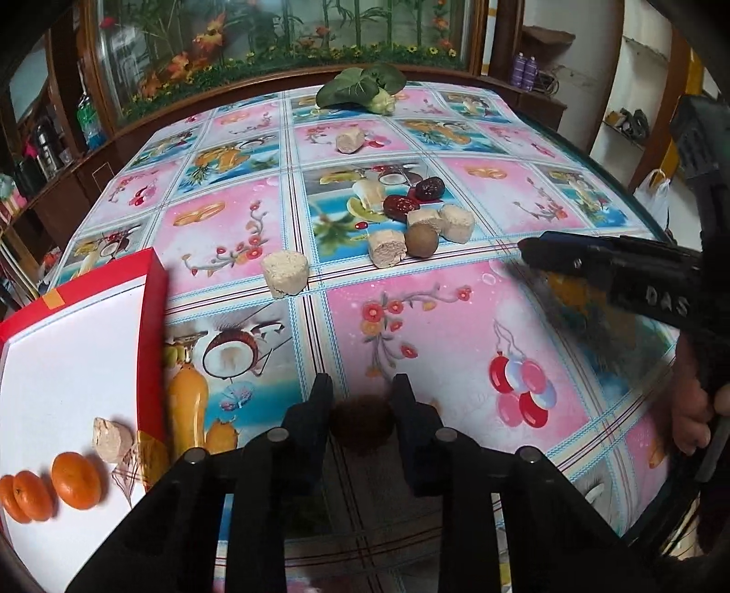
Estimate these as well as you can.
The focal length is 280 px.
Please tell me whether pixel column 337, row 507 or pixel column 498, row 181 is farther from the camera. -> pixel column 498, row 181
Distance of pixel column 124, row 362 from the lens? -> roughly 5.0 in
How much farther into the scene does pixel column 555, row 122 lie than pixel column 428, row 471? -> roughly 40.0 in
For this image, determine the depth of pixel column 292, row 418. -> roughly 3.5 in
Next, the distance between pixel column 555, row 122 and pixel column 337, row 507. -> roughly 75.5 in
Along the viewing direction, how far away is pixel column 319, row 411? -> roughly 3.7 in
